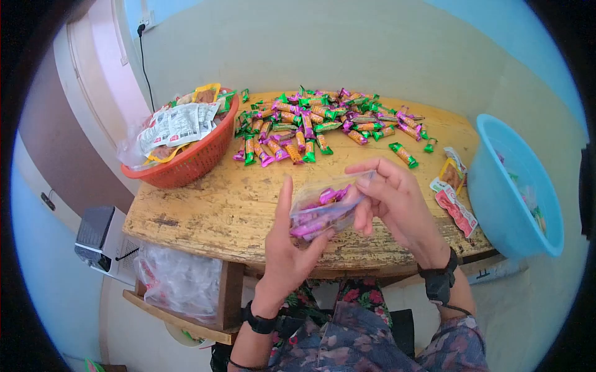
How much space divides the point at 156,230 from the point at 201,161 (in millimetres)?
206

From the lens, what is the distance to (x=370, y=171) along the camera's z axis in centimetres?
23.8

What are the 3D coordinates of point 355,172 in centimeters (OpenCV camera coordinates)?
(6.6, -2.6, 24.0)

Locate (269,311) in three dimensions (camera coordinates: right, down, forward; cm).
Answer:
(-5.3, 18.0, 24.5)

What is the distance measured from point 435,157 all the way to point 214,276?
68.7 cm

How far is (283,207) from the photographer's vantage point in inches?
9.52

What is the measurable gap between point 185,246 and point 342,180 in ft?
1.089

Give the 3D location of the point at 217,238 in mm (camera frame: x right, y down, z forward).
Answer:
(-170, 90, 340)

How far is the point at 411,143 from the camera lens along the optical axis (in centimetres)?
49.9

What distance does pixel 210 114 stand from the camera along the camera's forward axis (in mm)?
380

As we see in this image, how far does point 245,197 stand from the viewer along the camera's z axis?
39.6 centimetres

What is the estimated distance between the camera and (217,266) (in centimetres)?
38.4

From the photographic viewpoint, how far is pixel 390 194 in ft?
0.672

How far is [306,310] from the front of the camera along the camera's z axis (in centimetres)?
47.9

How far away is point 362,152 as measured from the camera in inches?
18.56

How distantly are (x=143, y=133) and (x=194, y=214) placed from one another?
0.889 ft

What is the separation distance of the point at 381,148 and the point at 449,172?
0.691ft
